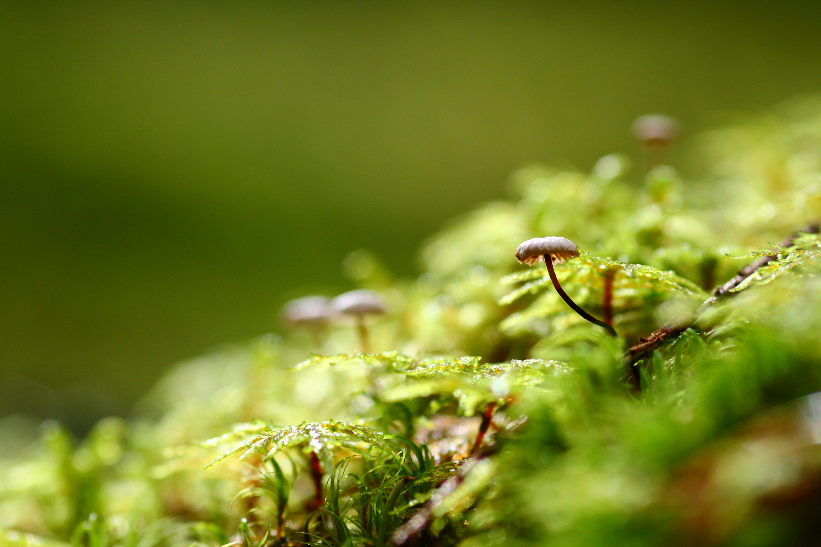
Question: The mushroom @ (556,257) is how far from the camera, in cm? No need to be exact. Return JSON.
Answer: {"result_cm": 10}

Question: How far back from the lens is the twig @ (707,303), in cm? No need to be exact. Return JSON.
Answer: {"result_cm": 10}

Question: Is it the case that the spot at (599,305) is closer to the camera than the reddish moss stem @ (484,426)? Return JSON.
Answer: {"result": false}

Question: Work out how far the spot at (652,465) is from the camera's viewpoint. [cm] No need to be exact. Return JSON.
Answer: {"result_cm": 6}

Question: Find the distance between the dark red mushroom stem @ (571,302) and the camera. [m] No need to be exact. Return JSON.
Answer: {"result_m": 0.10}

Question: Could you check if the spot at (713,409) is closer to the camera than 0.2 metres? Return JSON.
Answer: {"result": true}

